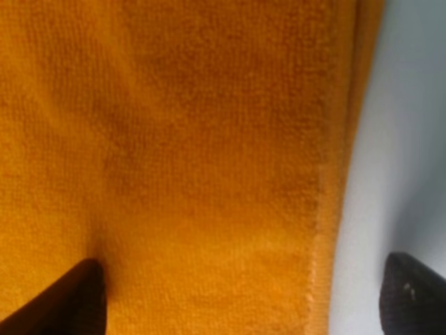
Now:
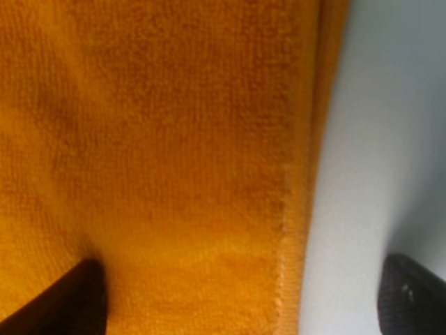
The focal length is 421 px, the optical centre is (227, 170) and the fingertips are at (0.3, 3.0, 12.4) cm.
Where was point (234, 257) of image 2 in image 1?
[268, 254]
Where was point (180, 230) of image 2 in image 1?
[220, 227]
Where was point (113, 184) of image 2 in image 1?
[159, 182]
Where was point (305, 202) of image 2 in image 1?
[338, 201]
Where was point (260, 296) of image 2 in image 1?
[292, 292]
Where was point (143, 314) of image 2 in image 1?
[181, 307]
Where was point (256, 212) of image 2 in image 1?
[292, 210]
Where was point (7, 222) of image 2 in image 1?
[58, 217]
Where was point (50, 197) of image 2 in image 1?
[98, 195]
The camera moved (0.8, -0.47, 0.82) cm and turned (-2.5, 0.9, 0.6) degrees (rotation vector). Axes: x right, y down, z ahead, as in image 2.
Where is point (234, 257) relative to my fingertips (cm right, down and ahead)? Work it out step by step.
Match in image 1: (268, 254)
Lens distortion: small
With the camera's turn undone = (268, 254) rotated by (2.5, -0.9, -0.6) degrees = (262, 235)
Shift in x = 262 - 234 = 28 px
Pixels from centre = 262 - 227 = 35 px
Depth = (focal length * move right - pixels from centre * move ahead) / shift = (421 * 0.8 - 35 * 0.82) / 28 = (336.8 - 28.7) / 28 = 308.1 / 28 = 11.0 cm
Right of the camera = (x - centre x) * depth / focal length = (234 - 227) * 11.0 / 421 = 0.2 cm
Down from the camera = (y - centre y) * depth / focal length = (257 - 170) * 11.0 / 421 = 2.3 cm
Offset = (right, down, depth) - fingertips = (0.2, 2.3, 11.0) - (0.3, 3.0, 12.4) = (-0.1, -0.7, -1.4) cm
Would closing now pinch that exact spot? maybe
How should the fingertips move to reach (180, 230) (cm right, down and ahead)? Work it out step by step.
Match in image 1: (220, 227)
Lens distortion: small
With the camera's turn undone = (220, 227) rotated by (2.5, -0.9, -0.6) degrees = (214, 209)
Shift in x = 214 - 180 = 34 px
Pixels from centre = 214 - 227 = -13 px
Depth = (focal length * move right - pixels from centre * move ahead) / shift = (421 * 0.8 - (-13) * 0.82) / 34 = (336.8 - (-10.66)) / 34 = 347.46 / 34 = 10.2 cm
Right of the camera = (x - centre x) * depth / focal length = (180 - 227) * 10.2 / 421 = -1.1 cm
Down from the camera = (y - centre y) * depth / focal length = (230 - 170) * 10.2 / 421 = 1.5 cm
Offset = (right, down, depth) - fingertips = (-1.1, 1.5, 10.2) - (0.3, 3.0, 12.4) = (-1.4, -1.5, -2.2) cm
Would closing now pinch that exact spot? no
